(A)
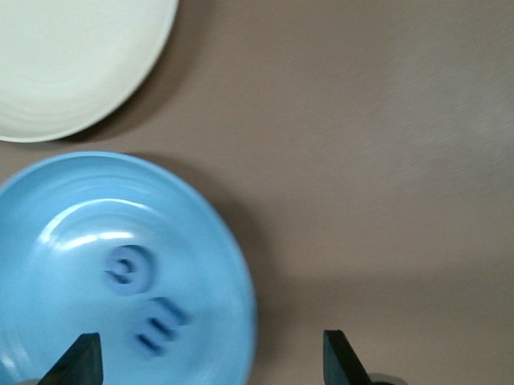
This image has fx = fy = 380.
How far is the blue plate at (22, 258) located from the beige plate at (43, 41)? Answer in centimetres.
Around 14.8 cm
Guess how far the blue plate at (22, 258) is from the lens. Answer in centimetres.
Around 24.8 cm
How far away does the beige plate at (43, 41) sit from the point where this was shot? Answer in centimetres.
Around 24.8 cm
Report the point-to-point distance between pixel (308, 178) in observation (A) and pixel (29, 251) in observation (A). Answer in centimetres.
Around 19.4 cm
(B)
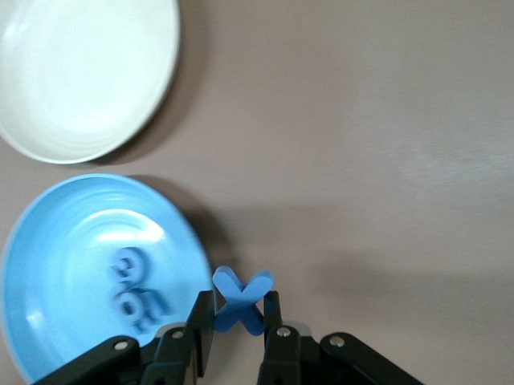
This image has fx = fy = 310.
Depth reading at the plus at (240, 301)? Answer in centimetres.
Around 14.6 cm
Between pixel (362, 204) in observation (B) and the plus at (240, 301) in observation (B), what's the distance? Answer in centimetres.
Around 11.8 cm
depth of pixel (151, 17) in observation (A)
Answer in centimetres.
Around 23.7 cm
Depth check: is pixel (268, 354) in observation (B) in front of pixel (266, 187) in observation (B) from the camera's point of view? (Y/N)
Y
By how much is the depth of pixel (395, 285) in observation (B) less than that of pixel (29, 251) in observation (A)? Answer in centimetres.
3.4 cm
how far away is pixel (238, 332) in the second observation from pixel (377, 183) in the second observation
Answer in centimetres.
Around 15.4 cm
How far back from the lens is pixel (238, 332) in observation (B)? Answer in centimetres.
Around 24.1 cm
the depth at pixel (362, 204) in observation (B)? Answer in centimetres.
Around 21.9 cm
